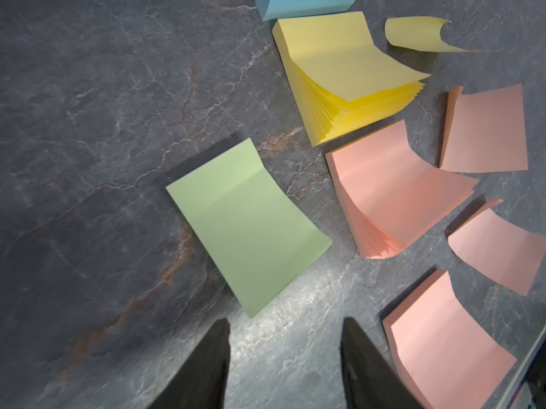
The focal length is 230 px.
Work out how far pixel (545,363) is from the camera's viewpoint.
Approx. 24.8 cm.
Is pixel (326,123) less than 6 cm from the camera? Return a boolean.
False
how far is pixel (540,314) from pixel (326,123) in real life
Approx. 34.8 cm.
